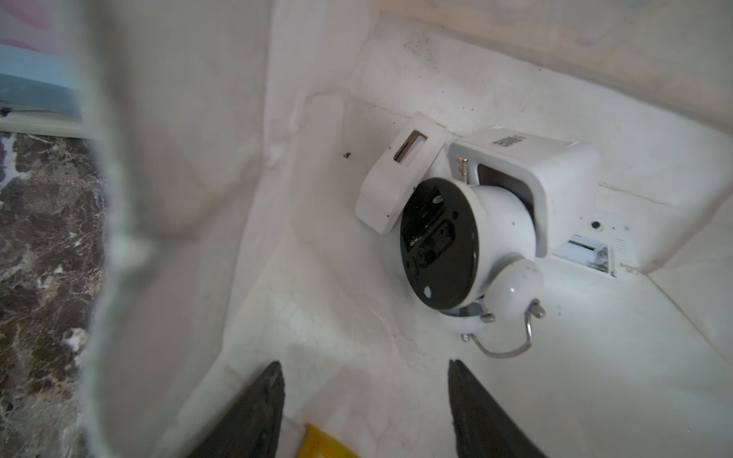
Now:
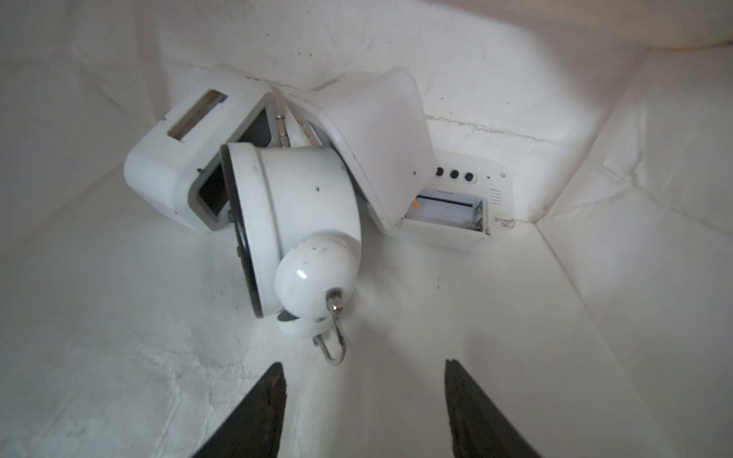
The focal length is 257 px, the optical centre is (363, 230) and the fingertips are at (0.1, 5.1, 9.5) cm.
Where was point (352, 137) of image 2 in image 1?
[556, 190]
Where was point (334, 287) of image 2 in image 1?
[535, 299]
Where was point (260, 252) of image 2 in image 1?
[482, 264]
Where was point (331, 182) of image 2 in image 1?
[520, 219]
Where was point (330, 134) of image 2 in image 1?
[538, 184]
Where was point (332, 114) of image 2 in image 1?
[542, 170]
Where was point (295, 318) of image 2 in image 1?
[478, 316]
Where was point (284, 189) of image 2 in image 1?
[496, 220]
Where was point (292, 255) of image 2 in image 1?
[510, 269]
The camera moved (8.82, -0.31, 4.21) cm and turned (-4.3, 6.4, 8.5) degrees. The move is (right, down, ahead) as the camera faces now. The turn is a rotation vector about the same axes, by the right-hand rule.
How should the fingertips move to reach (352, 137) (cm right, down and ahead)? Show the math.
Match in image 1: (556, 190)
Lens distortion: small
With the camera's turn undone = (556, 190) rotated by (4.3, -6.4, -8.5) degrees = (509, 149)
Disparity in x = 509 - 352 = 157 px
Pixels from centre = 509 - 363 = 146 px
Depth = (focal length · move right - pixels from centre · move ahead) / disparity = (257 · 8.82 - 146 · 4.21) / 157 = (2266.74 - 614.66) / 157 = 1652.08 / 157 = 10.5 cm
Right of the camera ≈ -0.5 cm
Down from the camera ≈ -3.6 cm
From the fingertips = (right, down, depth) - fingertips = (-0.5, -3.6, 10.5) - (0.1, 5.1, 9.5) = (-0.6, -8.7, 1.0) cm
Is that point where the fingertips would close? no
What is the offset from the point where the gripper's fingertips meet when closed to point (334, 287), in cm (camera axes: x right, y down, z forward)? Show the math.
Match in image 1: (535, 299)
Lens distortion: small
With the camera's turn undone = (535, 299) rotated by (4.3, -6.4, -8.5) degrees = (500, 253)
Disparity in x = 500 - 334 = 166 px
Pixels from centre = 500 - 363 = 137 px
Depth = (focal length · move right - pixels from centre · move ahead) / disparity = (257 · 8.82 - 137 · 4.21) / 166 = (2266.74 - 576.77) / 166 = 1689.97 / 166 = 10.2 cm
Right of the camera ≈ -1.2 cm
Down from the camera ≈ 2.1 cm
From the fingertips = (right, down, depth) - fingertips = (-1.2, 2.1, 10.2) - (0.1, 5.1, 9.5) = (-1.3, -3.0, 0.7) cm
Is that point where the fingertips would close? no
